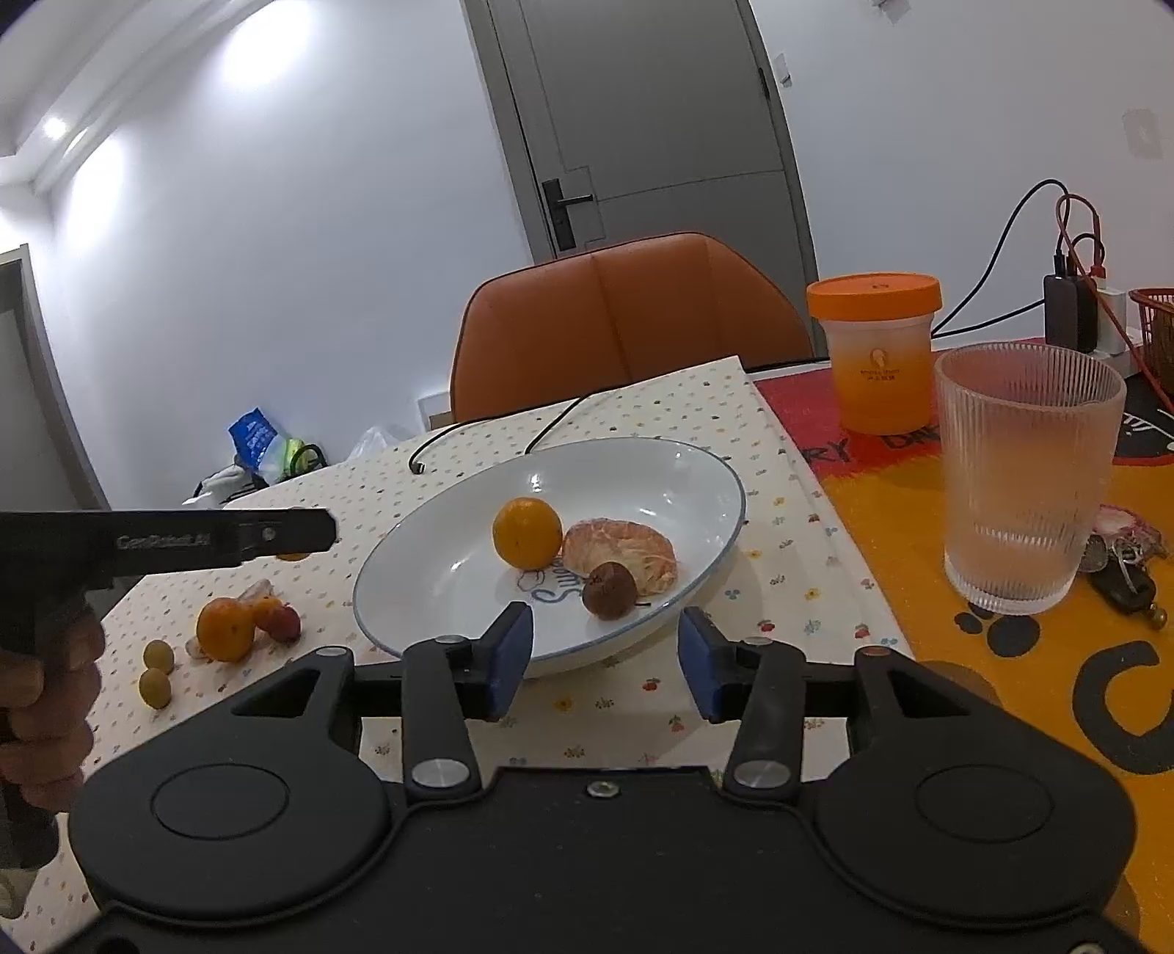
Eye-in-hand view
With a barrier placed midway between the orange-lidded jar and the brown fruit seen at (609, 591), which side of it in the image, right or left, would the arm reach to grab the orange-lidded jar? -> right
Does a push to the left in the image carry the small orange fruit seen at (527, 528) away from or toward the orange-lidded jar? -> away from
